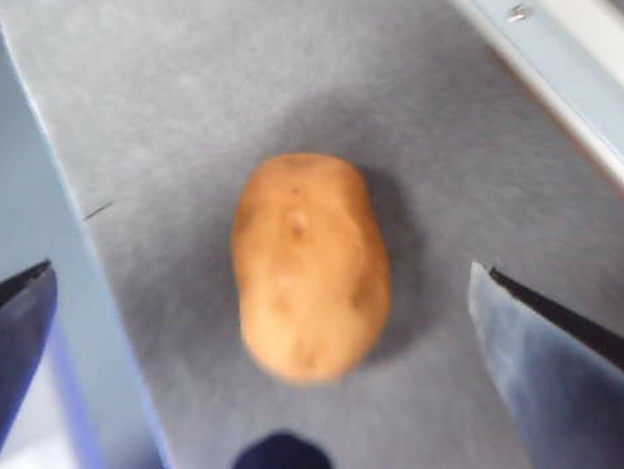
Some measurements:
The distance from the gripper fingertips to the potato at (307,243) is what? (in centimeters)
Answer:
8.6
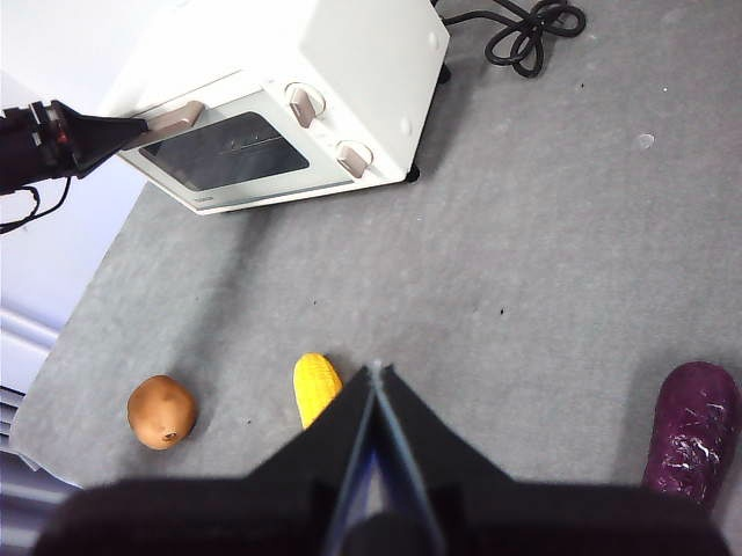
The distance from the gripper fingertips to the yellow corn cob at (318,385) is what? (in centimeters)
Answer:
33.2
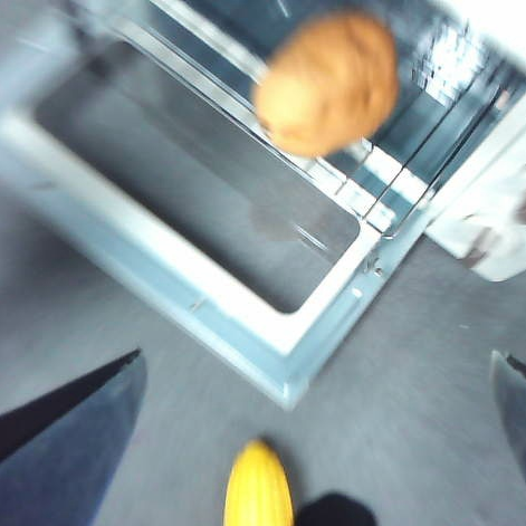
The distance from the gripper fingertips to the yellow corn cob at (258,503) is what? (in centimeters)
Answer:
20.6
